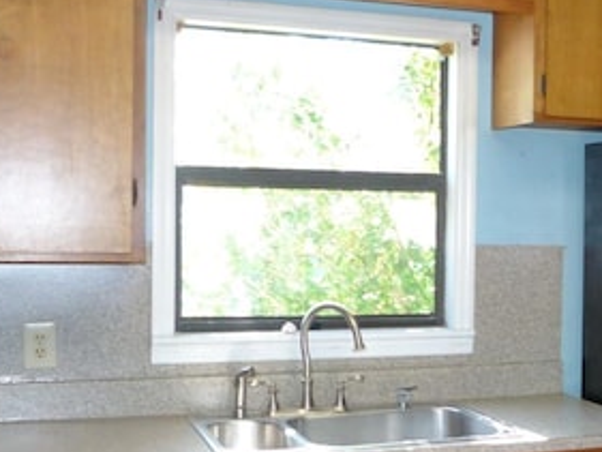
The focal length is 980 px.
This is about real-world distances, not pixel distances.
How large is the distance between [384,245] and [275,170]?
15.8 inches

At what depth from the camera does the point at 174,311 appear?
2.79 meters

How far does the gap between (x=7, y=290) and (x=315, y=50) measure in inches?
42.4

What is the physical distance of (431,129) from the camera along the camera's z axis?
3026mm

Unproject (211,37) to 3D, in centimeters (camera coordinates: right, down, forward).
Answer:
(-25, -53, 286)

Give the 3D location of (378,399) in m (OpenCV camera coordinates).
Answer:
(0.22, 0.51, 2.85)

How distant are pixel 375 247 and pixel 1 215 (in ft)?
3.57

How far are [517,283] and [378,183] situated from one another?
0.53 m

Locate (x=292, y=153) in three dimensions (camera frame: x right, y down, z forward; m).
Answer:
(-0.02, -0.21, 2.92)

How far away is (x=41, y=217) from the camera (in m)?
2.40

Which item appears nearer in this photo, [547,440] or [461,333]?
[547,440]

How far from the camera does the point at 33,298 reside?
2662 mm

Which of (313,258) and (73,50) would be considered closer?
(73,50)

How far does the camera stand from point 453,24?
295 cm

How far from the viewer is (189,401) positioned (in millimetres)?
2742

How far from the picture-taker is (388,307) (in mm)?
2986

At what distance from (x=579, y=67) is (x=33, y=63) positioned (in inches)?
56.2

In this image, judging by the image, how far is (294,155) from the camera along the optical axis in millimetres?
2917

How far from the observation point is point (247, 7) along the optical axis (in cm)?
281

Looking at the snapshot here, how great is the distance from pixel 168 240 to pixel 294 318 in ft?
1.41

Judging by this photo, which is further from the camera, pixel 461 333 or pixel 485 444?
pixel 461 333
